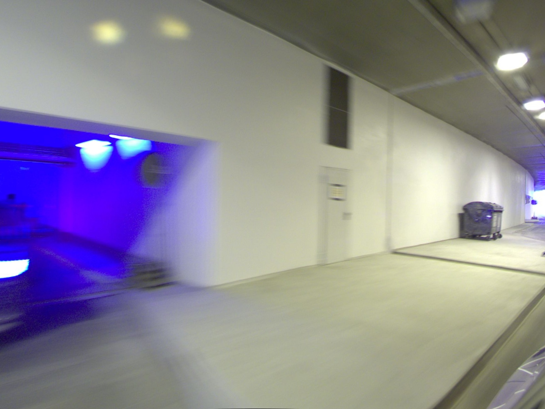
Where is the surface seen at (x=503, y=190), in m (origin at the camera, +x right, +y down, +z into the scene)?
(13.08, -0.80, 19.81)

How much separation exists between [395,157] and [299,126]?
416 cm

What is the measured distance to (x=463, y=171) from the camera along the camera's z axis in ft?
46.4

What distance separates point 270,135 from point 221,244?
210 centimetres

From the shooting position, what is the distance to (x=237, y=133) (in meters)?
5.59

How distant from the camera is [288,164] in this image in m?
6.53

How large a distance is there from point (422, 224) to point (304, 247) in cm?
589

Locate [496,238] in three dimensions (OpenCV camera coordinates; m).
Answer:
(8.83, 1.27, 13.79)

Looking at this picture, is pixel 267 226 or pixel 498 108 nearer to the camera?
pixel 267 226

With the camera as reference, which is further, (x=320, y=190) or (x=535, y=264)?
(x=535, y=264)

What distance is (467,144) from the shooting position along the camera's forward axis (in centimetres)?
1440

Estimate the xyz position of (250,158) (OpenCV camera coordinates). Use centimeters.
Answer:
(-38, -75, 581)

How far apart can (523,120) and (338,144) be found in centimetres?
941

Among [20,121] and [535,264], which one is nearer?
[20,121]

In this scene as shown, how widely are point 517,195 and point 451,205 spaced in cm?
1445

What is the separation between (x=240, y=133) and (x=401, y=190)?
240 inches

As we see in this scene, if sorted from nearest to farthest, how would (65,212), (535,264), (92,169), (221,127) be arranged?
(221,127) → (535,264) → (92,169) → (65,212)

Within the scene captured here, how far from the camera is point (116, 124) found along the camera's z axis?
426cm

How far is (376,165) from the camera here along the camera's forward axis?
8.87 meters

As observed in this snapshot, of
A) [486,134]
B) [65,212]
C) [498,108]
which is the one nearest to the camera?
[65,212]

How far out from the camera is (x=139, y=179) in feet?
17.6

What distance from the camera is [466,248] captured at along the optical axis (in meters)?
10.2

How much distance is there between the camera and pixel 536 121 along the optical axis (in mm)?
12175
